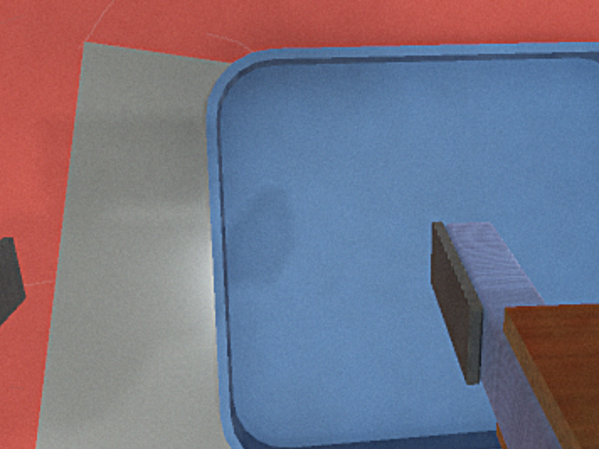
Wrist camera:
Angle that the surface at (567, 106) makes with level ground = 0 degrees
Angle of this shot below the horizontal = 83 degrees
